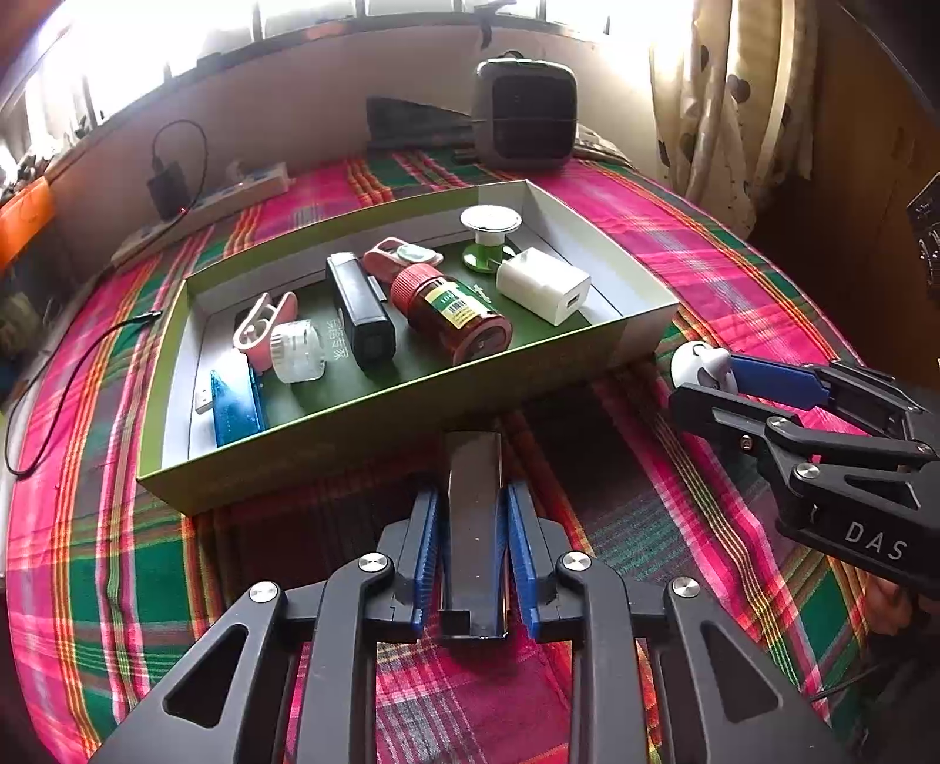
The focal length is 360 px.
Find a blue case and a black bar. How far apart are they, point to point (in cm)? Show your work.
Blue case: pixel (234, 403), depth: about 13.2 cm
Black bar: pixel (360, 311), depth: about 14.8 cm
Offset in the image plane: about 6.7 cm
Depth offset = 14.8 - 13.2 = 1.6 cm
Distance = sqrt(offset in the image plane^2 + depth offset^2) = sqrt(6.7^2 + 1.6^2) = 6.9 cm
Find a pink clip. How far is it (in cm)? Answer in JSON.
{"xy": [264, 320], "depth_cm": 16.7}
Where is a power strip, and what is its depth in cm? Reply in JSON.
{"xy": [199, 205], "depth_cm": 29.3}
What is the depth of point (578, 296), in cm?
18.0
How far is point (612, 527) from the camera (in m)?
0.12
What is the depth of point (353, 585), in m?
0.07
